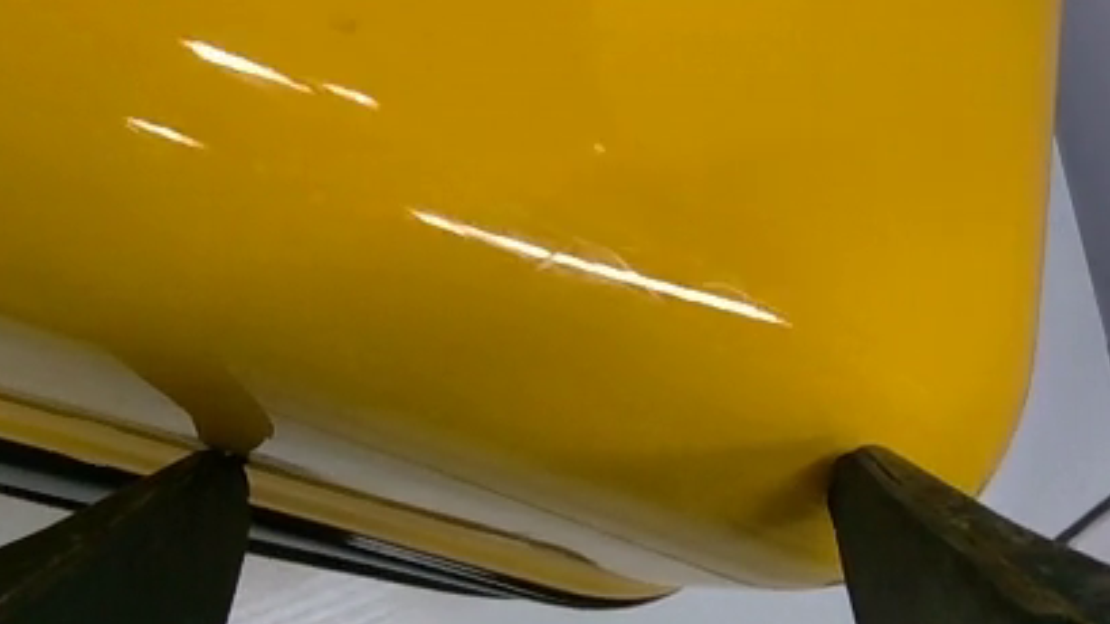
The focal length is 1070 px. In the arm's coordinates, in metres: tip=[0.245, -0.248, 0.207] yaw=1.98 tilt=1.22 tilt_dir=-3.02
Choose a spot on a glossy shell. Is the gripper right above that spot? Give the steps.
Glossy shell: pixel (384, 90)
Spot straight below the gripper: (532, 457)
Offset right in the picture ≈ -0.036 m
Offset up in the picture ≈ 0.037 m
Picture right, in the arm's axes = (cos(yaw), sin(yaw)) = (cos(1.98), sin(1.98)) = (-0.398, 0.917)
Picture up, in the arm's axes = (-sin(yaw), cos(yaw)) = (-0.917, -0.398)
Move = offset right × picture right + offset up × picture up = -0.036 × (-0.398, 0.917) + 0.037 × (-0.917, -0.398) = (-0.020, -0.048) m
New position = tip + move = (0.245, -0.248) + (-0.020, -0.048) = (0.225, -0.296) m
Length of the move = √((-0.020)² + (-0.048)²) = 0.052 m
Lined up (within 0.02 m)? 0.052 ≥ 0.02, so no
